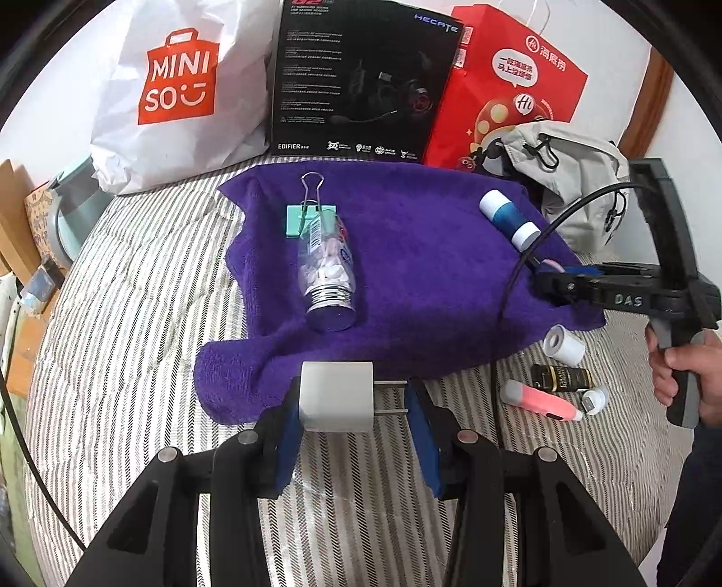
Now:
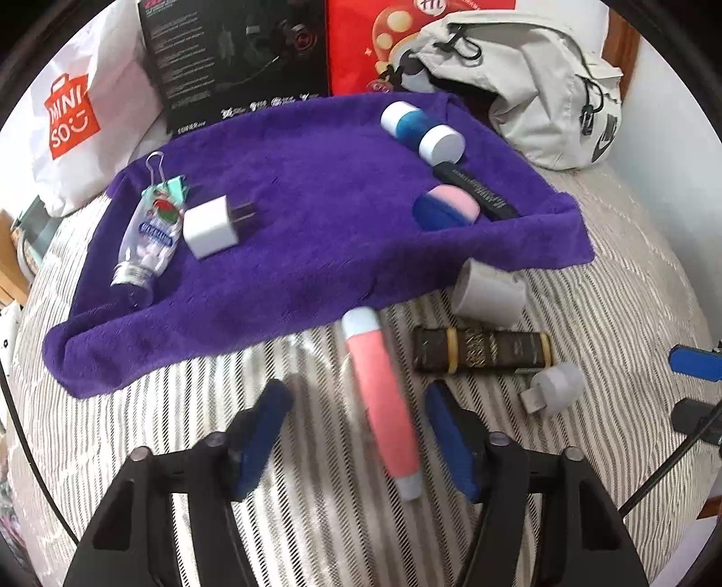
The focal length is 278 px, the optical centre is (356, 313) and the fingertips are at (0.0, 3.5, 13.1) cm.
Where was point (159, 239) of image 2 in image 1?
[349, 269]
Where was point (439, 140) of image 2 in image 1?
[529, 235]
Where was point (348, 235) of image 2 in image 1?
[485, 299]
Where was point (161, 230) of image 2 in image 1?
[349, 260]
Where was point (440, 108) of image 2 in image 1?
[520, 201]
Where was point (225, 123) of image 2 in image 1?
[355, 162]
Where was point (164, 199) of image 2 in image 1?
[343, 227]
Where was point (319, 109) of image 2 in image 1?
[431, 176]
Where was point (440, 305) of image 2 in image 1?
[539, 350]
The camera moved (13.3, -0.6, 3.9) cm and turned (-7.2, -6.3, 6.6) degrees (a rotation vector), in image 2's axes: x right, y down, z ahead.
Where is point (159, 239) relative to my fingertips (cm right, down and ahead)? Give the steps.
In image 1: (349, 269)
Lens distortion: too large to triangulate
Depth: about 13.7 cm
Right of the camera: about -12.3 cm
Down from the camera: about -4.6 cm
Offset = (right, down, depth) - fingertips = (-12.3, -4.6, 13.7) - (0.0, 3.5, 13.1) = (-12.3, -8.1, 0.6) cm
Between the fingers? no
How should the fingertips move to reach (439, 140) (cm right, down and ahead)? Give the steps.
In image 1: (529, 235)
Lens distortion: too large to triangulate
Depth: about 16.8 cm
Right of the camera: about 6.1 cm
Down from the camera: about -12.6 cm
Offset = (right, down, depth) - fingertips = (6.1, -12.6, 16.8) - (0.0, 3.5, 13.1) = (6.1, -16.1, 3.7) cm
Between the fingers? no
